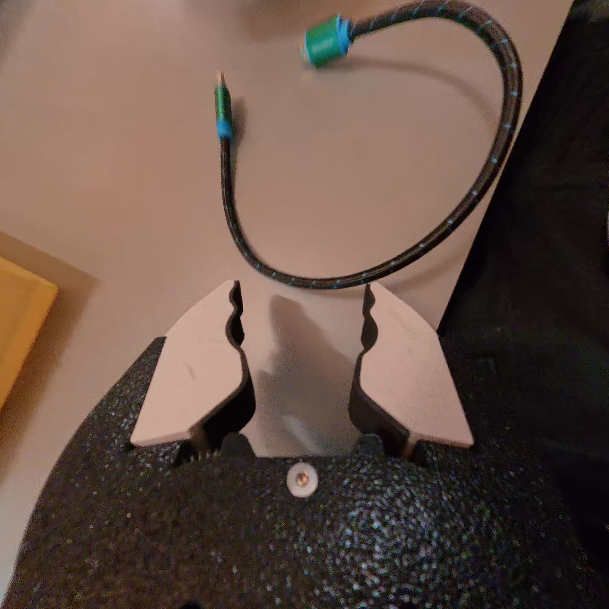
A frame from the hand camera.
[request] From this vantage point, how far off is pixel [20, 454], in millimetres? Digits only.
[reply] 196
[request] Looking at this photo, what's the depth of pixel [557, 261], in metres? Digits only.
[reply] 0.176
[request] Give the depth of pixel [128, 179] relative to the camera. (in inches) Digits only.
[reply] 8.4
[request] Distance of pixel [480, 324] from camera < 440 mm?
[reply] Yes.
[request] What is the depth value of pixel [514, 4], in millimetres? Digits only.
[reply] 164
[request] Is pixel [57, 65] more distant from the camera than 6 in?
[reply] Yes.
